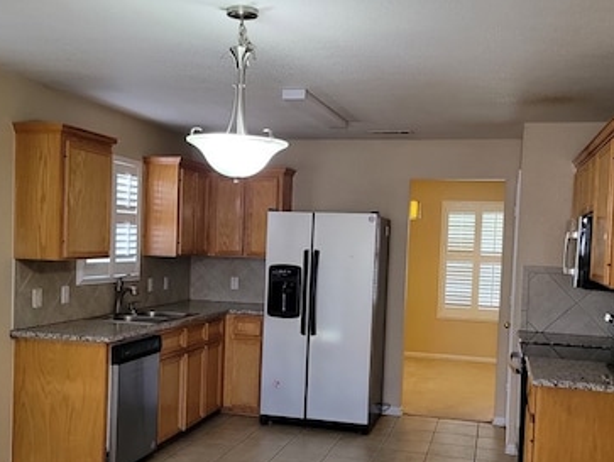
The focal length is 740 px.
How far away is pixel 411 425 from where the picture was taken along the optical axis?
20.5 feet

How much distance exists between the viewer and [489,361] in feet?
31.7

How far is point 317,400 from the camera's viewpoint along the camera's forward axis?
601 cm

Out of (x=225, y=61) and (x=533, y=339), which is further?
(x=533, y=339)

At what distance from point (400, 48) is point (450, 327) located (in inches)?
266

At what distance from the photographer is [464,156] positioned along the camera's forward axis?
6554 millimetres

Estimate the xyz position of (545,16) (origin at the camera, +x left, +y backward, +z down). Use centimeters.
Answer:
(-94, -303, -84)

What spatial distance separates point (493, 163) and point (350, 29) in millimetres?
3505

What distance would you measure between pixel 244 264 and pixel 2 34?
3.88 m

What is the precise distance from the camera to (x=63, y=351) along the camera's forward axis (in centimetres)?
437

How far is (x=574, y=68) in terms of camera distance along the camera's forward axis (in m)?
3.87

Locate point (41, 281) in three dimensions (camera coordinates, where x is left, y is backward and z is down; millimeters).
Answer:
(1696, -4661, 324)

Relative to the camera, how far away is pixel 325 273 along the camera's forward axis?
6008 millimetres

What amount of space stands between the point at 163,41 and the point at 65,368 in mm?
2066

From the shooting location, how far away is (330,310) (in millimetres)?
5994

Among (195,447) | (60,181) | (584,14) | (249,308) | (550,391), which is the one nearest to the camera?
(584,14)

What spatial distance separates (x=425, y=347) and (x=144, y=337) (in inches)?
229

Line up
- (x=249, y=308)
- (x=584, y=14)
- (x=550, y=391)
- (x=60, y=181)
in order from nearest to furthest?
(x=584, y=14) → (x=550, y=391) → (x=60, y=181) → (x=249, y=308)

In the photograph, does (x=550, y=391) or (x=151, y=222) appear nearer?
(x=550, y=391)

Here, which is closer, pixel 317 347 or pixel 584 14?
pixel 584 14

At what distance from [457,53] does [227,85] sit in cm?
147

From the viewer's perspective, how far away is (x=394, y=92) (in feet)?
15.1

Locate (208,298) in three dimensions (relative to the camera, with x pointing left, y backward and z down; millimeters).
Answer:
(950, -7119, 655)
